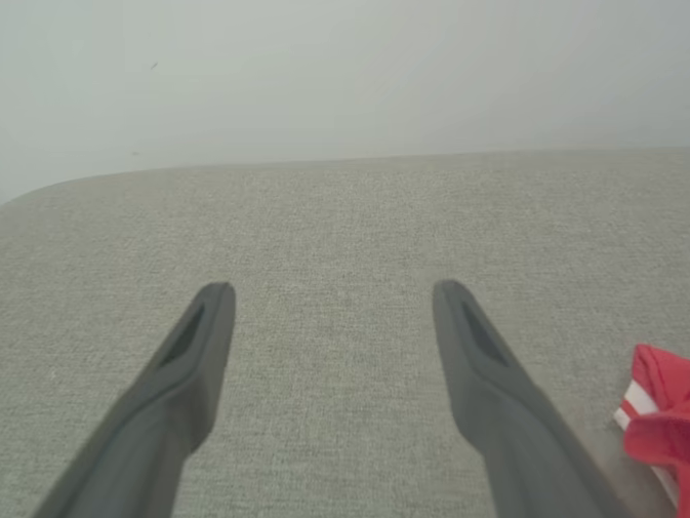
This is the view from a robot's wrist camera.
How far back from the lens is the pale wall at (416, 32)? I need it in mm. 561 millimeters.
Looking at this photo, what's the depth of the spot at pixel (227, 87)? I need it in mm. 628 millimeters.
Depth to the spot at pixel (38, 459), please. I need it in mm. 209 millimeters.
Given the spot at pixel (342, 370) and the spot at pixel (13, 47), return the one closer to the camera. The spot at pixel (342, 370).
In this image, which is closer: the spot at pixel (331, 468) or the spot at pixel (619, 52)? The spot at pixel (331, 468).
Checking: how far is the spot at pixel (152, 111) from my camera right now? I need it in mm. 661 millimeters.
